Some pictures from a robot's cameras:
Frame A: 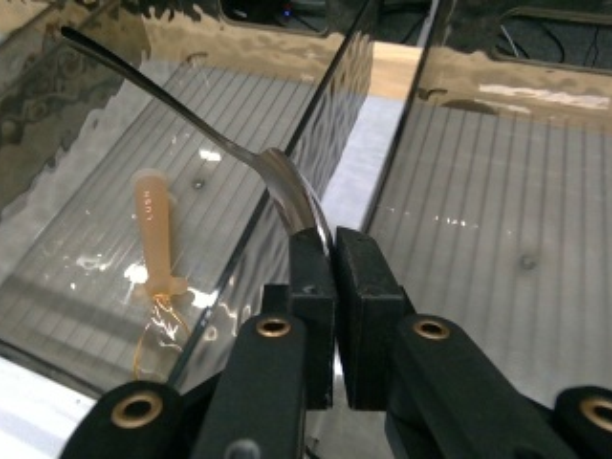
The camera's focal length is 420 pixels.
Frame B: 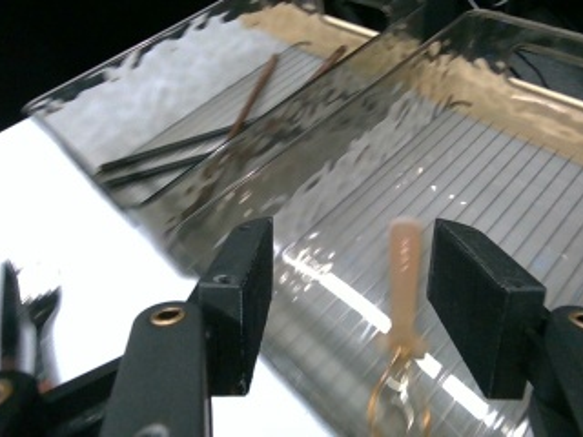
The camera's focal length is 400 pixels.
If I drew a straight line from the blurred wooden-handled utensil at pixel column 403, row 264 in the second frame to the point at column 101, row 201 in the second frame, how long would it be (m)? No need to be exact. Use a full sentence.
Between the blurred wooden-handled utensil at pixel column 403, row 264 in the second frame and the point at column 101, row 201 in the second frame, the distance is 0.24 metres.
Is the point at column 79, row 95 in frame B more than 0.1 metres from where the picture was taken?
Yes
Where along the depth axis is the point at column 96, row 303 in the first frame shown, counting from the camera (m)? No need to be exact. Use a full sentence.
From where the picture was taken, the point at column 96, row 303 in the first frame shown is about 0.21 metres away.
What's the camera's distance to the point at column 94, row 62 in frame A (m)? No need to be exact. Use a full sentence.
The point at column 94, row 62 in frame A is at a depth of 0.25 metres.
